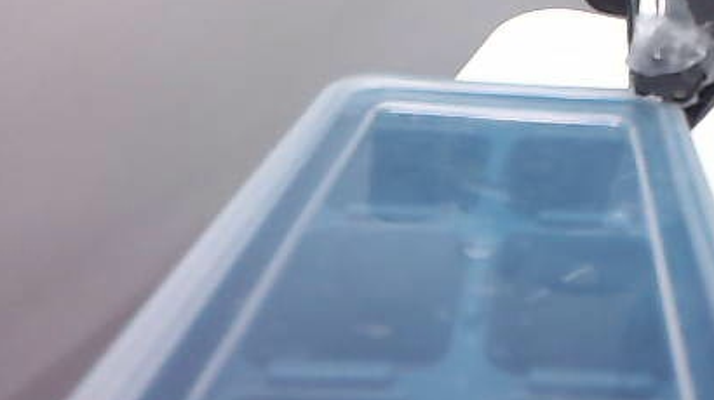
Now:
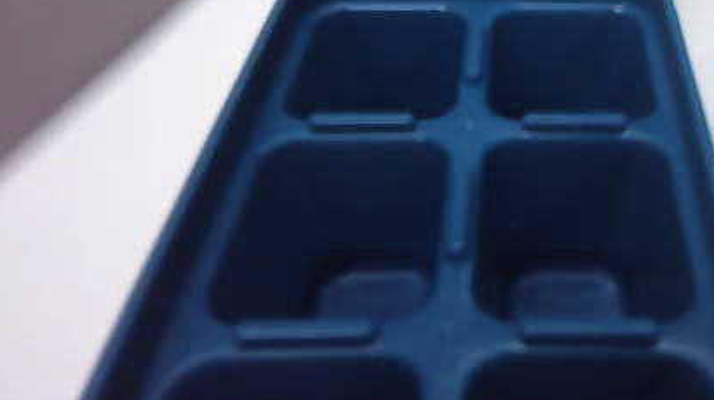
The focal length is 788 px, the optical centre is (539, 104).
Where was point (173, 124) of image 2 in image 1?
hidden
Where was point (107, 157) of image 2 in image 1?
out of view
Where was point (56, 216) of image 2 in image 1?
out of view
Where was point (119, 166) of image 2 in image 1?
out of view
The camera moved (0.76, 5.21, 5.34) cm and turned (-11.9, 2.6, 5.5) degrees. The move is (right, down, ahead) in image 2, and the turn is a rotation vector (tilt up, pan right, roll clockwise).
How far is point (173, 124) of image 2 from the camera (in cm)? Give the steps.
Same point in image 1: hidden, so can't triangulate
Depth ≈ 32.6 cm
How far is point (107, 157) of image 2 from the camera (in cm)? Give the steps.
Same point in image 1: out of view, so can't triangulate
Depth ≈ 31.8 cm
